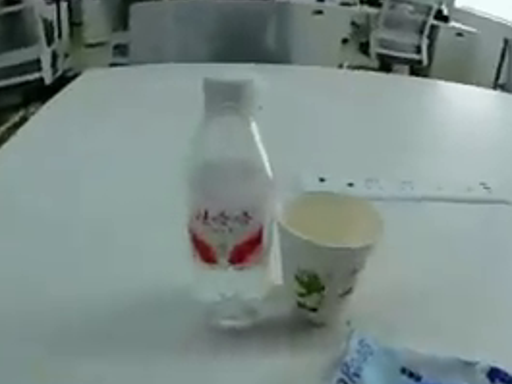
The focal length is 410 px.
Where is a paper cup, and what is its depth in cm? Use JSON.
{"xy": [329, 261], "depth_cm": 25.7}
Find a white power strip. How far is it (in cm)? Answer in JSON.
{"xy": [385, 190], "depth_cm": 47.3}
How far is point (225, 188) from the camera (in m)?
0.218
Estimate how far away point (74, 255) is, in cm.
32.7
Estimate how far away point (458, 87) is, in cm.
96.6
